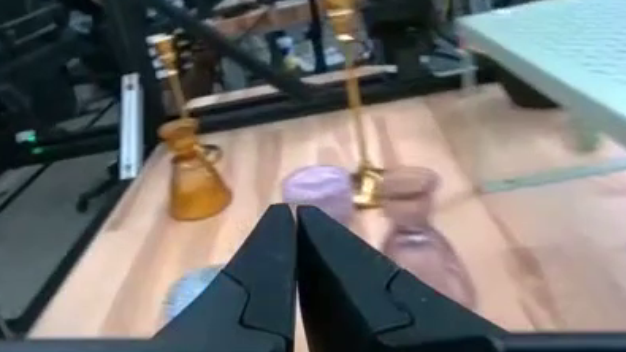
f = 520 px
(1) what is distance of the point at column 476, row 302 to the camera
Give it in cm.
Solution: ~34.0 centimetres.
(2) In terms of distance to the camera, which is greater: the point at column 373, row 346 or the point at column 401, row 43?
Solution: The point at column 401, row 43.
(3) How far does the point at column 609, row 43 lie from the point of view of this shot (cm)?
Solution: ~29.0 centimetres.
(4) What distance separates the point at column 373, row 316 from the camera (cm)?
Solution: ~6.5 centimetres.
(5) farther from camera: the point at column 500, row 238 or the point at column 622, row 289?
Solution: The point at column 500, row 238.
